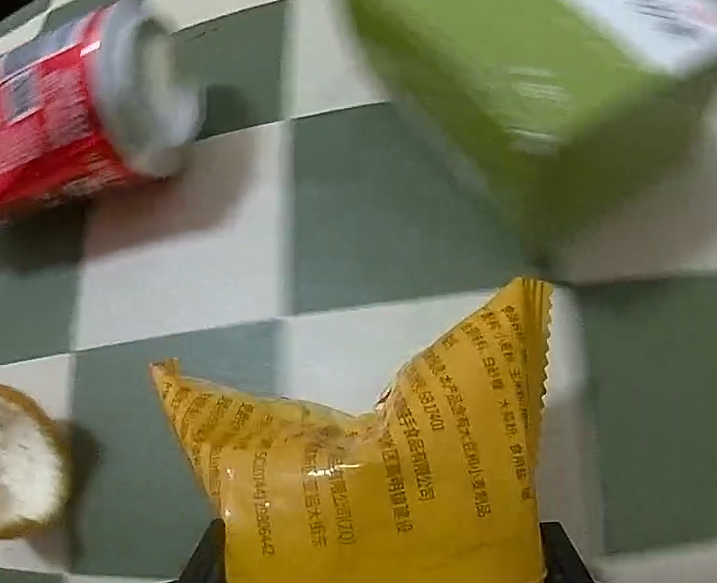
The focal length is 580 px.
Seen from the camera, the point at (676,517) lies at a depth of 12.2 cm.
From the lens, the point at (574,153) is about 11.3 cm away.
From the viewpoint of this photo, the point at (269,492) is 8.8 cm away.
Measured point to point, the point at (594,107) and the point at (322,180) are 9.6 cm apart.
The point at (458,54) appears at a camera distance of 11.7 cm.
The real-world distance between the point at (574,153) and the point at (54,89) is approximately 14.4 cm.
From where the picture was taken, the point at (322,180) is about 18.4 cm away.
